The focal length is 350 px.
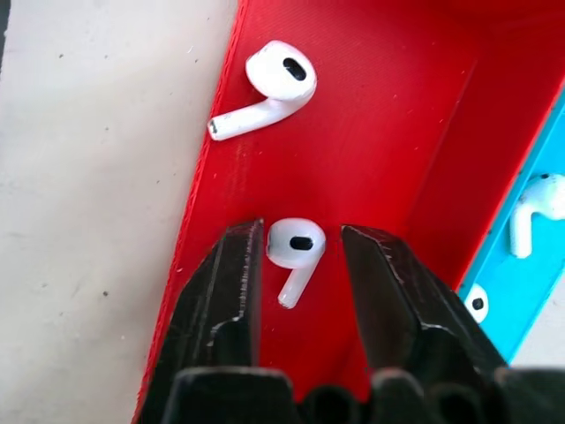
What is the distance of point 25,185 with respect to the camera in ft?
0.308

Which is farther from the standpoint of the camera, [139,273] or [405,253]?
[139,273]

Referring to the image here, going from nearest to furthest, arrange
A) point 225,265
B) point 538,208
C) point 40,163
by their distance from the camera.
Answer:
1. point 225,265
2. point 40,163
3. point 538,208

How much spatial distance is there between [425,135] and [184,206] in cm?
7.7

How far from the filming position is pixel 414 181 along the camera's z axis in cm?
11.4

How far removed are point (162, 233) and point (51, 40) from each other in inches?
2.24

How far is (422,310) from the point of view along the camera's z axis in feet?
0.207

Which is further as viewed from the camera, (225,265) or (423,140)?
(423,140)

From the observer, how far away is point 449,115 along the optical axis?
109 mm

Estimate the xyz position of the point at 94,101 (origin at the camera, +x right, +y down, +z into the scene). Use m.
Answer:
(-0.049, -0.029, 0.091)

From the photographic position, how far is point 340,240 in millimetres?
115

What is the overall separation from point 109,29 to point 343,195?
7.9 centimetres

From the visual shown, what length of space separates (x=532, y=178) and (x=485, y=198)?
0.046 meters

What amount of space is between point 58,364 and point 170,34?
0.345 ft

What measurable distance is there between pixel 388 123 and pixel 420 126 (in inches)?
0.43

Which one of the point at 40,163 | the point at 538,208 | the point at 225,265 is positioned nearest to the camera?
the point at 225,265

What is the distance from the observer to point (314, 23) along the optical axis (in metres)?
0.093

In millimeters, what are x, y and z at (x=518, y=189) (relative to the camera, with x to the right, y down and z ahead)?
(59, -5, 85)

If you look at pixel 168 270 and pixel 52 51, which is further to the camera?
pixel 168 270

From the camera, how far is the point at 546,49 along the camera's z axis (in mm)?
83

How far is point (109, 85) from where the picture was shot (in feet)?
0.299

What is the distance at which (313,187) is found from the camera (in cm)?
10.7

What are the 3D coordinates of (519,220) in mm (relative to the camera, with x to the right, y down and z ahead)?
(84, 3, 121)
